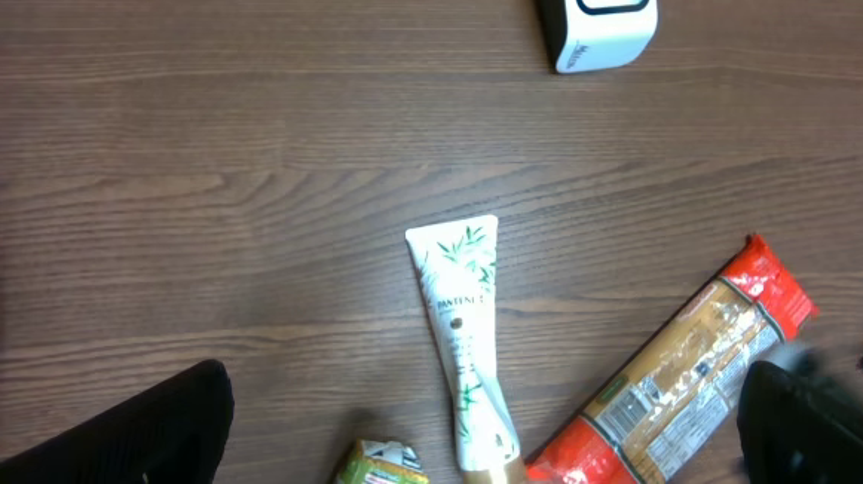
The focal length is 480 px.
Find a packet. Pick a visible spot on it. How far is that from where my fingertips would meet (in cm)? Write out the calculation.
Where the fingertips would meet: at (473, 388), depth ≈ 9.5 cm
Packet: at (634, 434), depth ≈ 40.1 cm
Ahead = object depth - fingertip depth = 40.1 - 9.5 = 30.6 cm
Right of the fingertips ≈ 13.2 cm
Down from the fingertips ≈ 14.7 cm
Total distance = √(ahead² + right² + down²) = √(30.6² + 13.2² + 14.7²) = 36.4 cm
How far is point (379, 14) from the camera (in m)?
0.438
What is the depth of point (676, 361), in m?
0.422
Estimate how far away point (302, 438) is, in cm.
36.0
